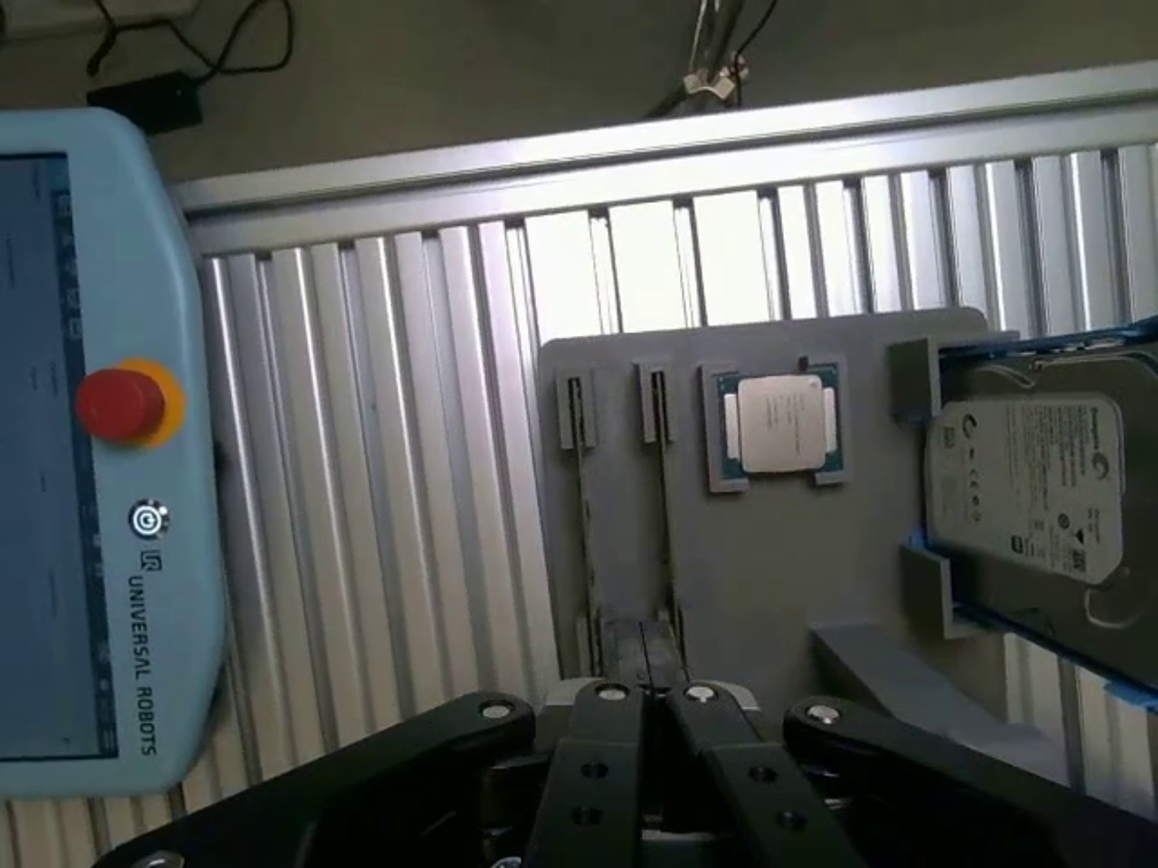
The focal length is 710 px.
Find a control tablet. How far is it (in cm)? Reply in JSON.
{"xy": [100, 454], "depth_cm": 30.0}
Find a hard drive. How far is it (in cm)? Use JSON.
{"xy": [1035, 485], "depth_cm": 24.5}
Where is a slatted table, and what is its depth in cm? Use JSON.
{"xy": [400, 471], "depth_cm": 34.2}
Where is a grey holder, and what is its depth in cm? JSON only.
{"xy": [778, 599], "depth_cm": 33.3}
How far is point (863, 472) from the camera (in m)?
0.33
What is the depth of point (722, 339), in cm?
32.9
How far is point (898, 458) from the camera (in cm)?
32.9
